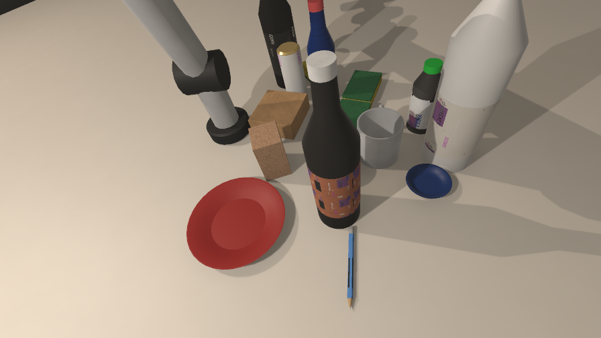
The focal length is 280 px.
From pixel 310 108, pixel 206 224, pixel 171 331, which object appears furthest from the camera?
pixel 310 108

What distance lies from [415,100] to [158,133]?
62.7cm

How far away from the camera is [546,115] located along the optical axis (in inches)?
22.08

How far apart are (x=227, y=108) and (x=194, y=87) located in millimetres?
86

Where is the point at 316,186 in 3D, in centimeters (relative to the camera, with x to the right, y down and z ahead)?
(2.4, 2.5, 40.1)

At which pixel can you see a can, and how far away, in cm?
[292, 67], 64.0 cm

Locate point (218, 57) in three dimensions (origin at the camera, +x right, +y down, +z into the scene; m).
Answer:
(-0.159, -0.217, 0.542)

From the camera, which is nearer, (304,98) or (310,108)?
(304,98)

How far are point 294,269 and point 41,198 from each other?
63.7cm

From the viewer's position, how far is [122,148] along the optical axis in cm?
72.0

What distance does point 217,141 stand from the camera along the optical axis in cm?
65.8

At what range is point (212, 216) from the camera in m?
0.538

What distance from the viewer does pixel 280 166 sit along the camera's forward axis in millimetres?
550

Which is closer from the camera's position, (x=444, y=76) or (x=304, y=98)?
(x=444, y=76)

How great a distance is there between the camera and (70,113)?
86.7cm

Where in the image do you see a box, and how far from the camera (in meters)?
(282, 111), 0.634 meters

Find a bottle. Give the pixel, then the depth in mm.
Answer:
(424, 96), 511 mm

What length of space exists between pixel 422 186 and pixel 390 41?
513 mm

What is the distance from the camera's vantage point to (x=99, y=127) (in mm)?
796

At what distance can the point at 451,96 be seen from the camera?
1.322 ft
